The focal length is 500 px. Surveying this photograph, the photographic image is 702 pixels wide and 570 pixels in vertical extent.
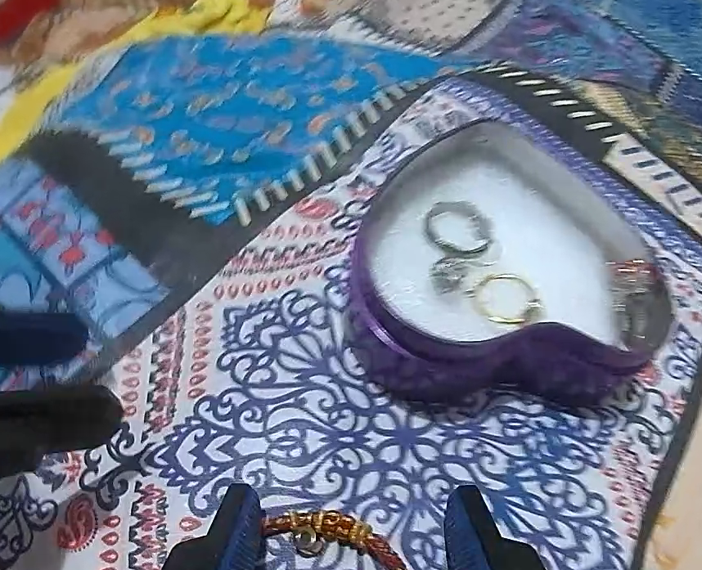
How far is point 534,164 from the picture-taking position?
177 mm

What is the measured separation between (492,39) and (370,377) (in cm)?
46.4

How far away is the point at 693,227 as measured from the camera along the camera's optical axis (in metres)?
0.204

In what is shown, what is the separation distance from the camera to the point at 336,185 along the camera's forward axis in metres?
0.206

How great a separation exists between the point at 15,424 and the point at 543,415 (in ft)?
0.474

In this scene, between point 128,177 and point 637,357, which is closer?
point 637,357

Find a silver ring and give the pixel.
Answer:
(456, 224)

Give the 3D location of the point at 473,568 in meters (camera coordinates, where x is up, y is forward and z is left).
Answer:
(-0.056, 0.088, -0.025)

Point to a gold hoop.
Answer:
(506, 298)

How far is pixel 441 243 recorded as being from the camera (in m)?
0.152

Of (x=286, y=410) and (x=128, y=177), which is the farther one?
(x=128, y=177)

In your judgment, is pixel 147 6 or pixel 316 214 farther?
pixel 147 6

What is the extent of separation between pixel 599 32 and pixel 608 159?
381mm

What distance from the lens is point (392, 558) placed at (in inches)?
4.42

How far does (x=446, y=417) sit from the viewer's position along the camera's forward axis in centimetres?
14.3

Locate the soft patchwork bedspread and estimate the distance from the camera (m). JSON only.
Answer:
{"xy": [365, 424], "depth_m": 0.138}

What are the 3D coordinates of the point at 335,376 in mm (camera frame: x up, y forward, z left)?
(-27, 147, 5)

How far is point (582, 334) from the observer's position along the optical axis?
0.410 ft

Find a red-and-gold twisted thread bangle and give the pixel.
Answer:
(340, 530)

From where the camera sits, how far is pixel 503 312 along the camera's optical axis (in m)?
0.140

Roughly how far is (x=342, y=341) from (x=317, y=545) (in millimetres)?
62
